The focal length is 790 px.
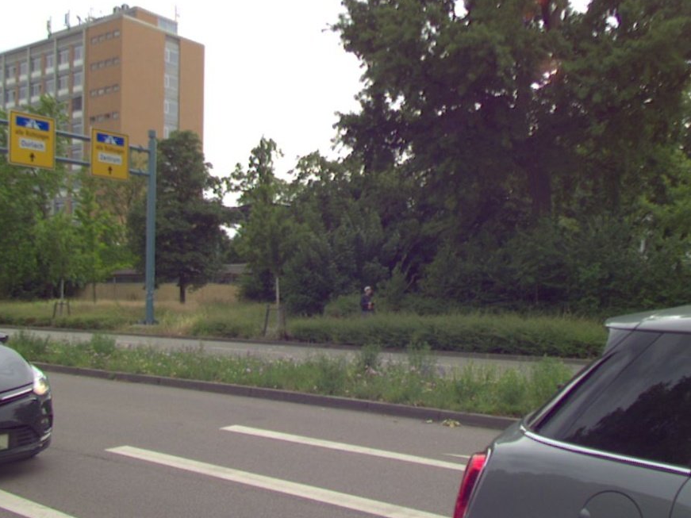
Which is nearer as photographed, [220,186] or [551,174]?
[551,174]

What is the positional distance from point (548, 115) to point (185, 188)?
998 inches

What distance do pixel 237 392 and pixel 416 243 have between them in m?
32.5

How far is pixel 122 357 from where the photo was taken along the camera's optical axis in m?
14.2

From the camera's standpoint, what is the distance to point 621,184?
3121 centimetres

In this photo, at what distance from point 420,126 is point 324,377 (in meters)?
22.5

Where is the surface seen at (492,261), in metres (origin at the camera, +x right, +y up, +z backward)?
(5.11, -0.08, -27.88)

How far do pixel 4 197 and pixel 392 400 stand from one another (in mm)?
52539

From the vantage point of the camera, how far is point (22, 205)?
58.5m

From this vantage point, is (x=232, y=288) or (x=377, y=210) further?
(x=232, y=288)

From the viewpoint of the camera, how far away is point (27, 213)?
191ft

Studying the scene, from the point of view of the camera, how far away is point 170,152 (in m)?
48.3

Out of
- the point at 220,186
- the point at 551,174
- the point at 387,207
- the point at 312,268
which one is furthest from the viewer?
the point at 220,186

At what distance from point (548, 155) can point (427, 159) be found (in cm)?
446

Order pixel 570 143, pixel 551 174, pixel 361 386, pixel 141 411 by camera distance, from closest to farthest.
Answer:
pixel 141 411
pixel 361 386
pixel 570 143
pixel 551 174

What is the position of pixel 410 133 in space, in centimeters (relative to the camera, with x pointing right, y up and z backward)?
(256, 484, -3185)

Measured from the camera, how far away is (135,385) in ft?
39.5

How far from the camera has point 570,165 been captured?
28777 mm

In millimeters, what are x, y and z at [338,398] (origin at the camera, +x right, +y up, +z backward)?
(-94, -1647, -9547)

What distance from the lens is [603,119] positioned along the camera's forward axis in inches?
1191

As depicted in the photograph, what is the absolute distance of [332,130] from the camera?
32540 mm

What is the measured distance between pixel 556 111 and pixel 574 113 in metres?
1.52
